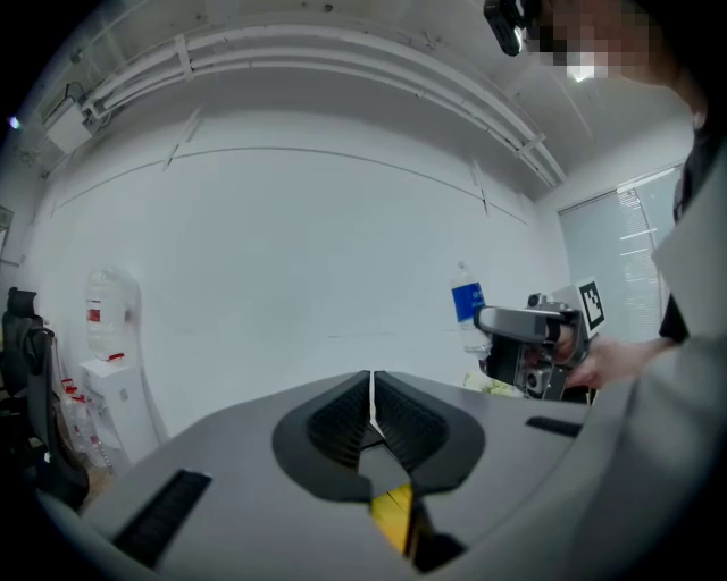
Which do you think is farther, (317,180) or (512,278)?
(512,278)

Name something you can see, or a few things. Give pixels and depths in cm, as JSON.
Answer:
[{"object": "bottle", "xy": [466, 302], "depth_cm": 16.1}]

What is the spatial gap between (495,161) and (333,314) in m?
2.474

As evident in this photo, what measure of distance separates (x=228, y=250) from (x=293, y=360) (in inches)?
24.64

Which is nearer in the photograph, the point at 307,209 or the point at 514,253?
the point at 307,209

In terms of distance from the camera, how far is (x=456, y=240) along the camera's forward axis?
3.533 feet

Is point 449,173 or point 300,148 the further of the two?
point 449,173

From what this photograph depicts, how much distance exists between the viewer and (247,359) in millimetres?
679

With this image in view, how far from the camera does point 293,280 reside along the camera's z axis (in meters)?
0.778

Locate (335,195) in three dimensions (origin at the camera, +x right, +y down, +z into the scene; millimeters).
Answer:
(-168, -524, 875)

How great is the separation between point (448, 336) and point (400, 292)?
0.426m

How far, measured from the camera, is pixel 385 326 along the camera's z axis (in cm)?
87.6

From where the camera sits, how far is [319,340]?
78.2cm

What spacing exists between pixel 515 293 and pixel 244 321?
6.434 feet

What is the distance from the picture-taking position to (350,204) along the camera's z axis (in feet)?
2.930

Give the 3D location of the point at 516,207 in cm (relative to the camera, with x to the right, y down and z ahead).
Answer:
(167.6, -92.4, 143.6)

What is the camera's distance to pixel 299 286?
2.567 ft

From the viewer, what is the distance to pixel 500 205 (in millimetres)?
1322
